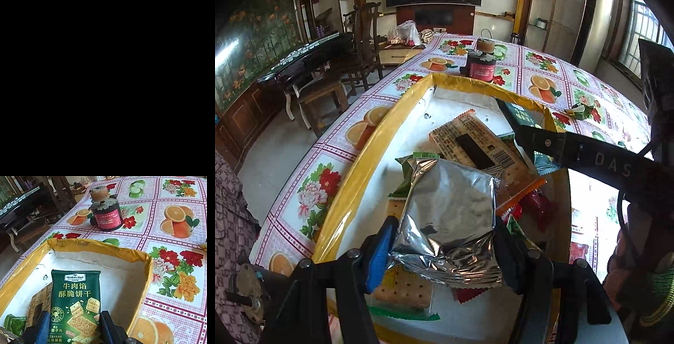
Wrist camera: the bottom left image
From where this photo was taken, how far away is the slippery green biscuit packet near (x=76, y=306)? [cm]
11.3 cm

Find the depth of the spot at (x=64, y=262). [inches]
9.6 in

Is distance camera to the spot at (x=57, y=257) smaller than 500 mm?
yes

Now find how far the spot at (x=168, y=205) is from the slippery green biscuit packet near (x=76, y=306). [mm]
278 mm

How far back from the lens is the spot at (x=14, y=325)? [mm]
142 mm

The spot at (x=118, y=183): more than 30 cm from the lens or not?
yes

